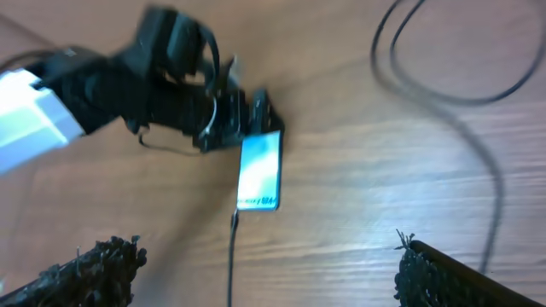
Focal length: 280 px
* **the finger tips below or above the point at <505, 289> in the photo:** above
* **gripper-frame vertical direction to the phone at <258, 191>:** down
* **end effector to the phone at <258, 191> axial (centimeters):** 30
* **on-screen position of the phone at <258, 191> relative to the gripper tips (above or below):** above
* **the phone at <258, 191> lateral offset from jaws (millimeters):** left 21
